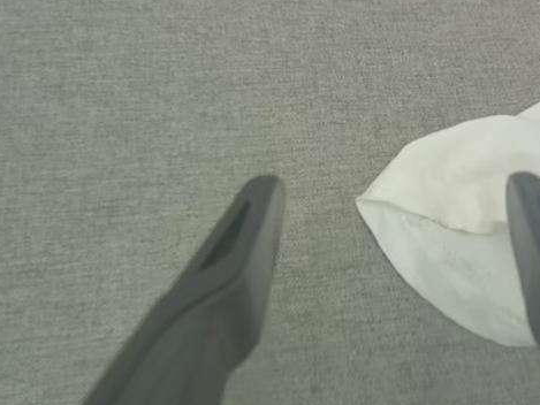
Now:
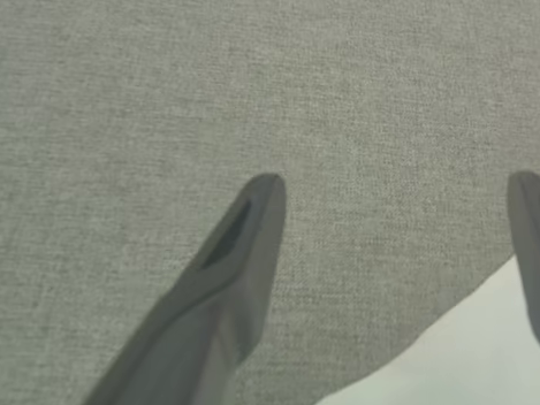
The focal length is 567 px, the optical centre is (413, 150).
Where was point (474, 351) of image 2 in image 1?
hidden
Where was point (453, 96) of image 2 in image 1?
[213, 38]
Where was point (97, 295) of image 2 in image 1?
out of view
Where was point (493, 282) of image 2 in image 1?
hidden
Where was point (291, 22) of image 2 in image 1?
out of view
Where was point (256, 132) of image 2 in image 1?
out of view
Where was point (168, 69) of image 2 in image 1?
out of view
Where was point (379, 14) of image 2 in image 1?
out of view
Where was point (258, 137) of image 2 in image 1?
out of view
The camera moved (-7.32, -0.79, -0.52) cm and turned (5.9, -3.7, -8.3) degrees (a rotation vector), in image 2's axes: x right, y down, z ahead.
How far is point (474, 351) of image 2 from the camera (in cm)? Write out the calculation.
Same point in image 1: hidden, so can't triangulate
Depth ≈ 17.0 cm
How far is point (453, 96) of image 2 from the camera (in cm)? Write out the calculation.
Same point in image 1: (213, 38)
Lens distortion: small
Corrected for the turn = (213, 38) rotated by (-5.9, 3.7, 8.3) degrees = (270, 75)
Parallax in x = 270 − 453 = -183 px
Pixels from centre = 270 − 413 = -143 px
Depth = (focal length × move right − pixels from centre × move ahead) ÷ parallax = (567 × (-7.32) − (-143) × (-0.52)) ÷ (-183) = (-4150.44 − 74.36) ÷ (-183) = -4224.8 ÷ (-183) = 23.1 cm
